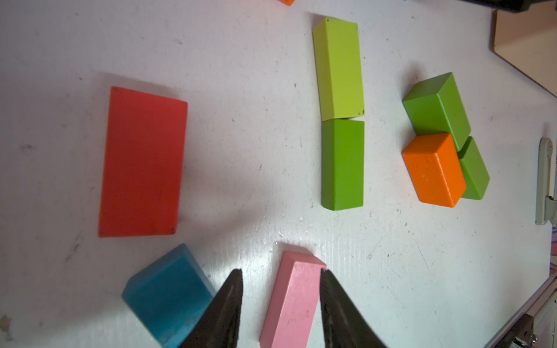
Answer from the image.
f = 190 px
Q1. Quick one: depth of the surface at 406,289 in centimeters?
A1. 20.1

Q2. Quick one: depth of the surface at 240,182 in centimeters?
A2. 12.1

Q3. Quick one: depth of the surface at 387,85 in centimeters?
A3. 17.3

Q4. Quick one: depth of the surface at 332,248 in centimeters?
A4. 15.4

Q5. Quick one: depth of the surface at 314,27 in centimeters?
A5. 13.7

Q6. Quick one: depth of the surface at 198,235 in centimeters?
A6. 11.3

Q7. What's the distance to the surface at 343,138 from the camera position in centimeters?
A7. 13.6

